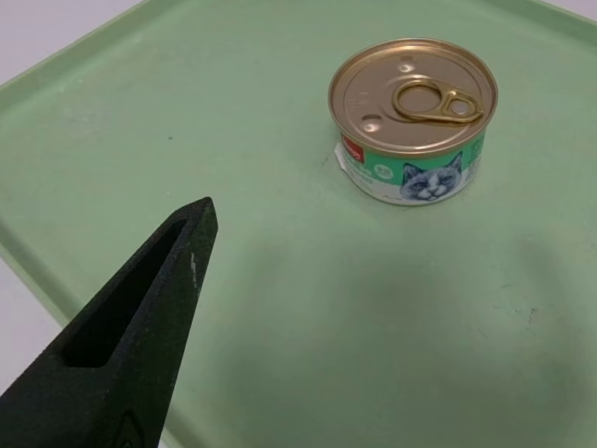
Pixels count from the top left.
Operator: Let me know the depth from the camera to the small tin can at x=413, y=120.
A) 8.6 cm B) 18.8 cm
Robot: B)
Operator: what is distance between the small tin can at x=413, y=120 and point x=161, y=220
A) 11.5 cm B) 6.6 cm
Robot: A)
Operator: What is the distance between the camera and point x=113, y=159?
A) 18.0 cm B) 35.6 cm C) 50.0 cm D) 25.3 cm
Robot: D)
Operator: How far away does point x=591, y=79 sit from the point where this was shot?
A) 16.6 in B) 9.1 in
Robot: B)
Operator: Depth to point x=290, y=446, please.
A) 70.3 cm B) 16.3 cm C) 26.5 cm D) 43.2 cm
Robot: B)
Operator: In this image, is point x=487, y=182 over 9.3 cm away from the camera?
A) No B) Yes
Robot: B)
